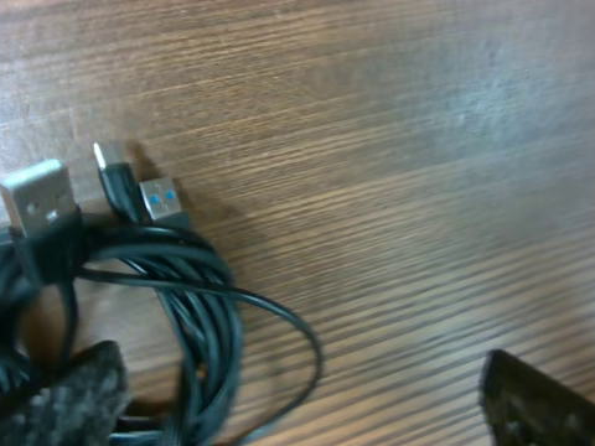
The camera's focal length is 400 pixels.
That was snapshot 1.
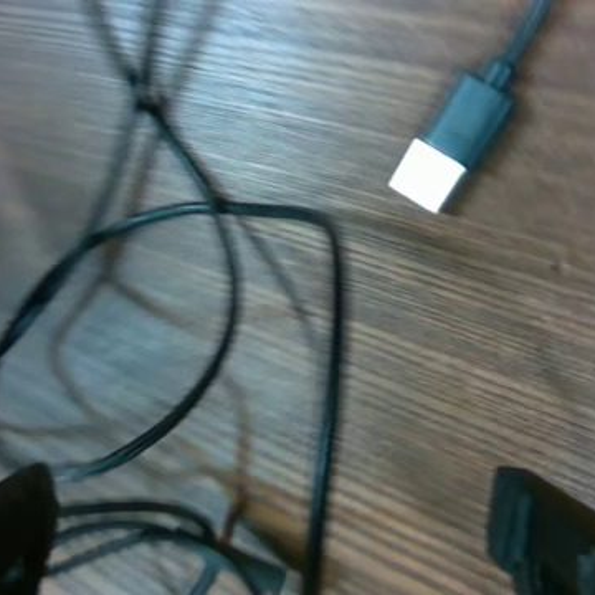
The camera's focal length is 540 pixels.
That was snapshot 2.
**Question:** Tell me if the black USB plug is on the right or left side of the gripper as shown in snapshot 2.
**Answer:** Right

